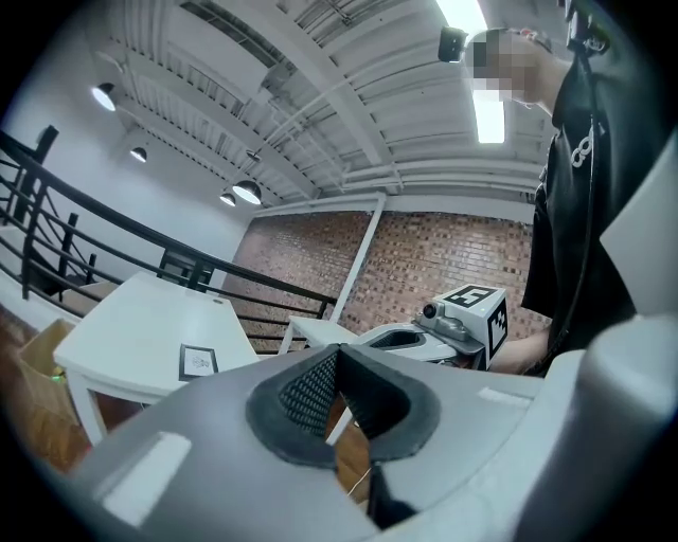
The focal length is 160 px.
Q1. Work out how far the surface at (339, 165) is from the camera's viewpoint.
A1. 2.22m

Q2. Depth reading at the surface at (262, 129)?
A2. 2.01m

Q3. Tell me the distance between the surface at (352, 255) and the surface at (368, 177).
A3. 1.27m

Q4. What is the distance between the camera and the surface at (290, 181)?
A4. 2.88m

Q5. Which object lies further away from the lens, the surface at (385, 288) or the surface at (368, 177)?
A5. the surface at (368, 177)

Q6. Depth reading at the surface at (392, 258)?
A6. 1.89m

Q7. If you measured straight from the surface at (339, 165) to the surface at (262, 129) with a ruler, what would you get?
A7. 1.51m

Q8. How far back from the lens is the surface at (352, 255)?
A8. 2.28m

